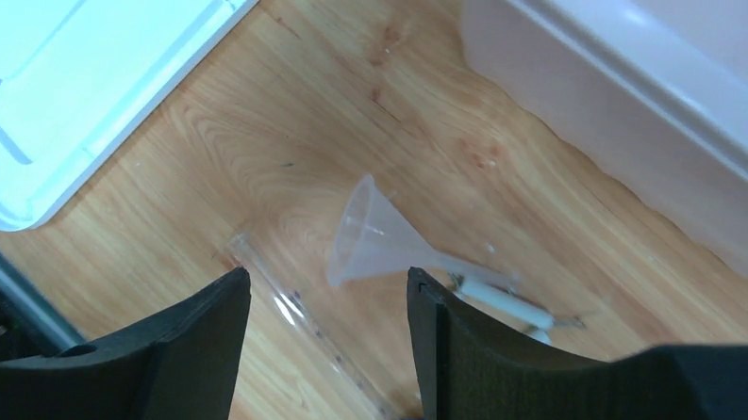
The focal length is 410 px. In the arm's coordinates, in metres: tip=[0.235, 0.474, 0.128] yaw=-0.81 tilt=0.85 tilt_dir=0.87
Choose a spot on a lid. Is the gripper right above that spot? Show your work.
Lid: pixel (66, 66)
Where the gripper would land: (357, 251)
Offset right in the picture ≈ -0.193 m
Offset up in the picture ≈ 0.122 m
Picture right, in the arm's axes = (cos(yaw), sin(yaw)) = (cos(-0.81), sin(-0.81)) = (0.689, -0.724)
Picture up, in the arm's axes = (-sin(yaw), cos(yaw)) = (0.724, 0.689)
Move = offset right × picture right + offset up × picture up = -0.193 × (0.689, -0.724) + 0.122 × (0.724, 0.689) = (-0.045, 0.224) m
Goal = tip + move = (0.235, 0.474) + (-0.045, 0.224) = (0.190, 0.698) m
Distance to move = √((-0.045)² + 0.224²) = 0.228 m
Lined up (within 0.02 m)? 0.228 ≥ 0.02, so no
